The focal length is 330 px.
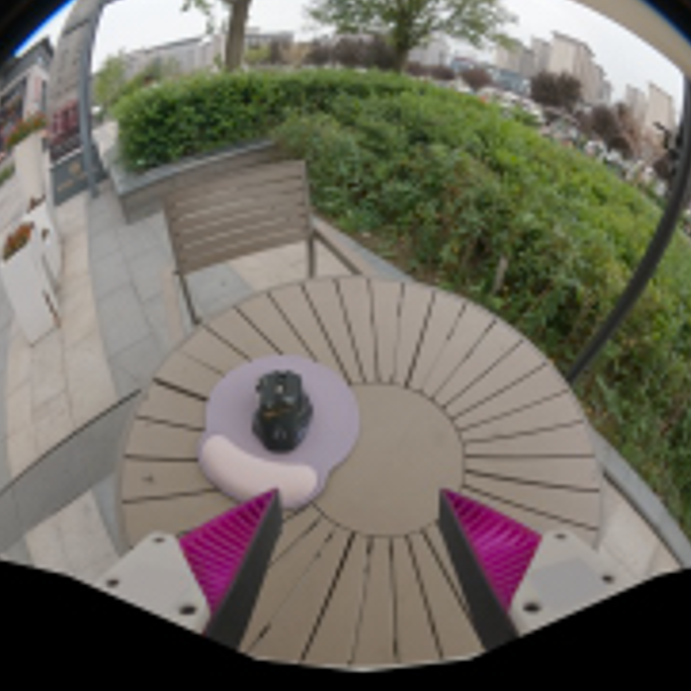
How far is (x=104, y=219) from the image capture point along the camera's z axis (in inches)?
96.99

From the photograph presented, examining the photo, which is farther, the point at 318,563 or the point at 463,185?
the point at 463,185

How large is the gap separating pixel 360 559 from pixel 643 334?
164.9 cm

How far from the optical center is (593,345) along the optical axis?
0.83 meters

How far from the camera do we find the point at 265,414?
436 mm

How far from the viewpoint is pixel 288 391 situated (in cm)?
45.9

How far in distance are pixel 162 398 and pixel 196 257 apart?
634 mm

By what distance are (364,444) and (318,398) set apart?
0.10 m

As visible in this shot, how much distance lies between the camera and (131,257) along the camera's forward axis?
6.569 ft

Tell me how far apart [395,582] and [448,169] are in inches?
82.68

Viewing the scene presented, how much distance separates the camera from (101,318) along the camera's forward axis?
5.277 feet

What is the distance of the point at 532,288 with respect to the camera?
1.53m

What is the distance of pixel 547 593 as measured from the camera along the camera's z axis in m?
0.06

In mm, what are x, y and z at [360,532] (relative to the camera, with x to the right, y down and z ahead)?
(17, 238, 380)

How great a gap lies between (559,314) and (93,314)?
106.01 inches

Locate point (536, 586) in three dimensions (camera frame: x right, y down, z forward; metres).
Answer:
(0.054, 0.068, 0.064)

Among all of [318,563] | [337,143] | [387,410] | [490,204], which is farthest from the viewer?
[337,143]

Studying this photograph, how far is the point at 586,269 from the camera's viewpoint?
50.16 inches

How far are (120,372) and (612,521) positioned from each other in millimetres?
2557

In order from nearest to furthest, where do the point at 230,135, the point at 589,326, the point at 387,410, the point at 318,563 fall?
the point at 318,563
the point at 387,410
the point at 589,326
the point at 230,135

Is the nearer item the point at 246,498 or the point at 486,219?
the point at 246,498

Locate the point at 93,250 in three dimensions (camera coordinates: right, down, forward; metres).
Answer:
(-2.140, -0.851, 2.114)
